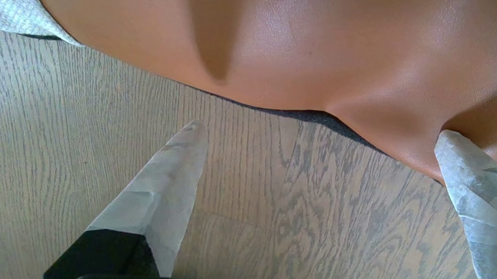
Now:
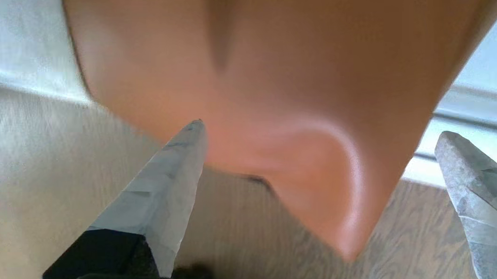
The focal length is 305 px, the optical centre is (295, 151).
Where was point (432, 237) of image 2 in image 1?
[445, 204]
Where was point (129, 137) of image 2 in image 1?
[61, 56]
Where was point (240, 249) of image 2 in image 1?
[207, 217]
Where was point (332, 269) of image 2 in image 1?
[321, 243]
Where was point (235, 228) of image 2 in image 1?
[203, 188]
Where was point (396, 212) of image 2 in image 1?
[408, 171]
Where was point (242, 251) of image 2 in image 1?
[210, 220]
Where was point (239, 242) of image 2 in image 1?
[207, 207]
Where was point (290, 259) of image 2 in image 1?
[270, 231]
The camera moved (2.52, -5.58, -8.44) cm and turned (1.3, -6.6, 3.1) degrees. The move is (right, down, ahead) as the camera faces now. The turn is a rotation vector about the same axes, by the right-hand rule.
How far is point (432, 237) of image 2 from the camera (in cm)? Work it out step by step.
Same point in image 1: (445, 204)
Lens distortion: small
With the camera's turn undone = (445, 204) rotated by (-1.3, 6.6, -3.1) degrees = (495, 205)
Shift in x = 495 - 432 = 63 px
Pixels from centre = 495 - 295 = 200 px
Depth = (focal length * move right - pixels from centre * move ahead) / shift = (305 * 2.52 - 200 * (-8.44)) / 63 = (768.6 - (-1688)) / 63 = 2456.6 / 63 = 39.0 cm
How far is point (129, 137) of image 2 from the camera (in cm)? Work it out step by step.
Same point in image 1: (61, 56)
Lens distortion: small
With the camera's turn undone = (61, 56) rotated by (-1.3, 6.6, -3.1) degrees = (110, 81)
Shift in y = 81 - 137 = -56 px
Pixels from centre = 81 - 151 = -70 px
Depth = (focal length * move down - pixels from centre * move ahead) / shift = (305 * (-5.58) - (-70) * (-8.44)) / (-56) = (-1701.9 - 590.8) / (-56) = -2292.7 / (-56) = 40.9 cm
